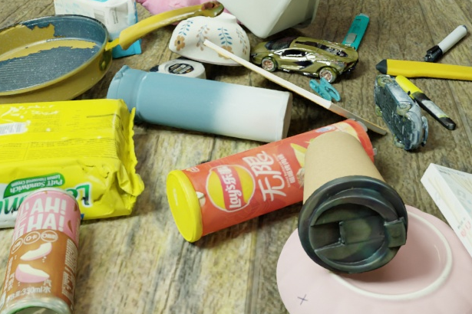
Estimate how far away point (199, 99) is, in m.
0.81
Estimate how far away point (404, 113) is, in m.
0.84
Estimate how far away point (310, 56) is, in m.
0.98
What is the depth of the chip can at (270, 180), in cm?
72.6
